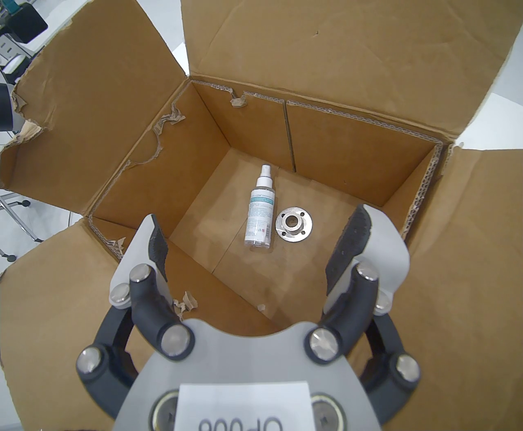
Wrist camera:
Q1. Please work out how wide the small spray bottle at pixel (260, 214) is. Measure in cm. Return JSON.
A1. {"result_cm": 4}

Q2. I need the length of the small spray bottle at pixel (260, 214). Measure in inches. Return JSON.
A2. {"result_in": 6}

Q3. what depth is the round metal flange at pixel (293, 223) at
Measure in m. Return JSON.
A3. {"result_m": 0.31}

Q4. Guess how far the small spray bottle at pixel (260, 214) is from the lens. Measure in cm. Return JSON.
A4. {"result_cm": 30}

